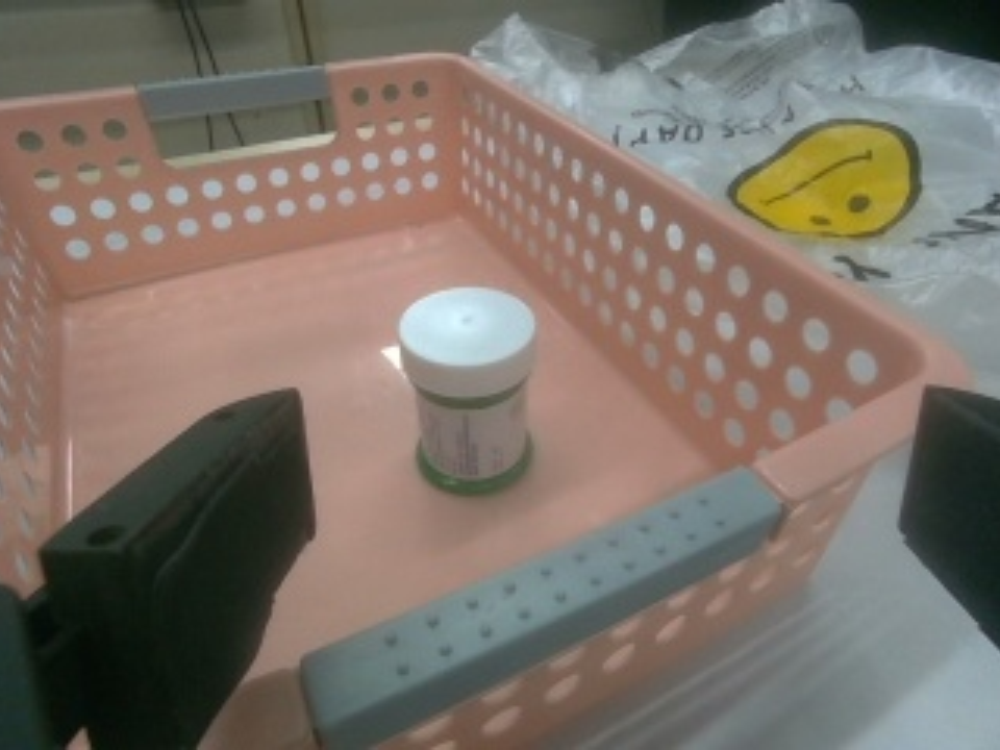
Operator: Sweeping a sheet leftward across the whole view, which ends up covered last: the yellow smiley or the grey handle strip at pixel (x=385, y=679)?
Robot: The grey handle strip
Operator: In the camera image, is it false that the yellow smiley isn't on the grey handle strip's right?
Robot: Yes
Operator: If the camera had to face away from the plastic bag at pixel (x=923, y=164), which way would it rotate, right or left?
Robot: Left
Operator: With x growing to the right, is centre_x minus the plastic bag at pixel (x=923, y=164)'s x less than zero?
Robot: Yes
